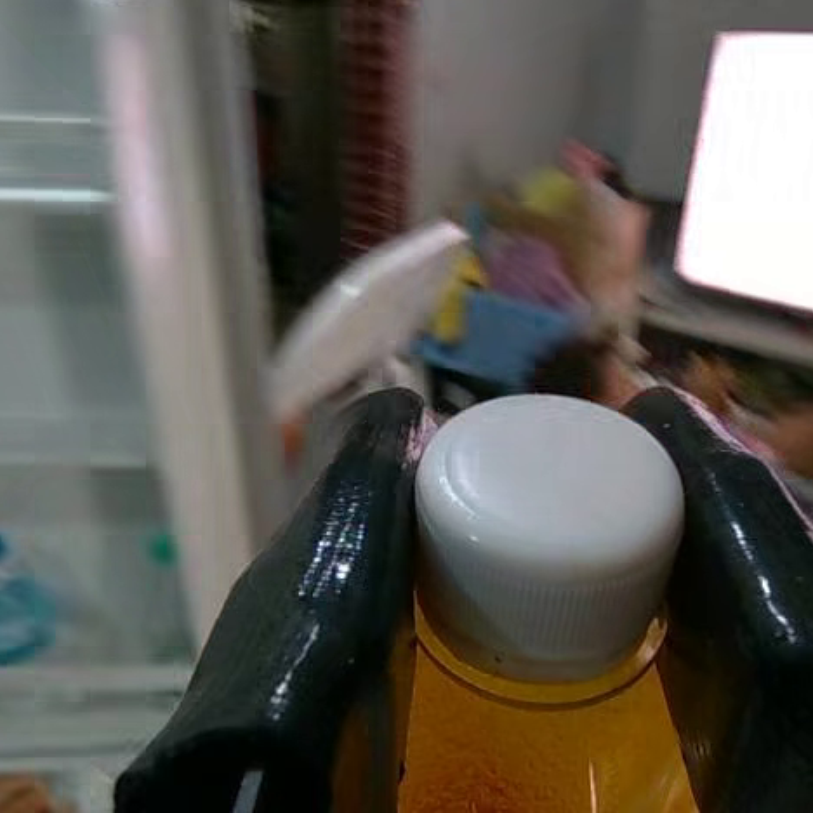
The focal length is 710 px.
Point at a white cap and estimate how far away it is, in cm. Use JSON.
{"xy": [551, 499], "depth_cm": 7.0}
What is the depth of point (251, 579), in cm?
6.4
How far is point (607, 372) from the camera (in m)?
1.249
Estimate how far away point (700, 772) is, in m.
0.072
